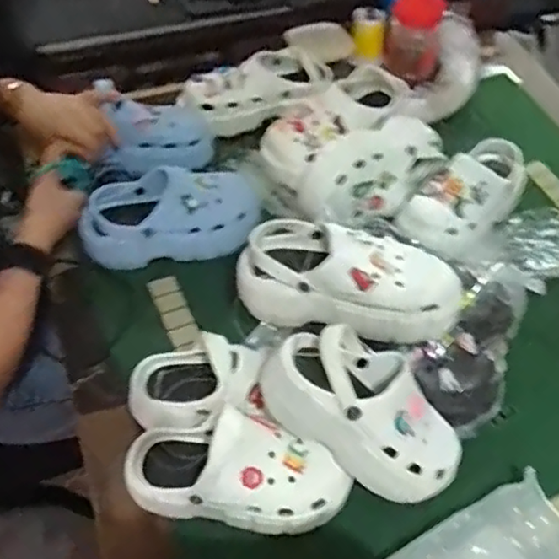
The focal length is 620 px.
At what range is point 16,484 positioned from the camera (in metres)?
0.989

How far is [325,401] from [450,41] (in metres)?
0.778

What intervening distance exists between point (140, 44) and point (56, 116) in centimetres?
24.6

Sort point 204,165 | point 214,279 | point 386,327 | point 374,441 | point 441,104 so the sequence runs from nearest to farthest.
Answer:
point 374,441
point 386,327
point 214,279
point 204,165
point 441,104

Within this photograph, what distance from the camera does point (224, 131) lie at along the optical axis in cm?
105.2

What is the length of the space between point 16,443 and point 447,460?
67.7 cm

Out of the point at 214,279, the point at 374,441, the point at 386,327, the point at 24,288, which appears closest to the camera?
the point at 374,441

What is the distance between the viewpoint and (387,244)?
2.408ft

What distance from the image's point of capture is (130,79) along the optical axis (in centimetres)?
113.9

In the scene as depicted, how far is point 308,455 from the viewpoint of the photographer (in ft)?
2.169

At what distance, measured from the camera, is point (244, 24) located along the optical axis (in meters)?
1.140

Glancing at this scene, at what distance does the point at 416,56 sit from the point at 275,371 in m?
0.754

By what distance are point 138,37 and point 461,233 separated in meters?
0.628

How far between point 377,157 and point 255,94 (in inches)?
10.12

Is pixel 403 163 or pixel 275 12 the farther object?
pixel 275 12

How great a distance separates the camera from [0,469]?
3.223ft

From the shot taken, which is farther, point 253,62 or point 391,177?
point 253,62

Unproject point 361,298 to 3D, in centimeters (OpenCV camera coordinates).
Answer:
(9.0, 2.3, 68.5)

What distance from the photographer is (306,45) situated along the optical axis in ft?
3.713

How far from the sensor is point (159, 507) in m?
0.644

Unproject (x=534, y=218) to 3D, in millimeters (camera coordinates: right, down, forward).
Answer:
(392, -89, 980)

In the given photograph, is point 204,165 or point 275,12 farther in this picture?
point 275,12

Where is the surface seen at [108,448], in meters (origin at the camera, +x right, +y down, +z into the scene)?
(-0.209, 0.208, 0.745)
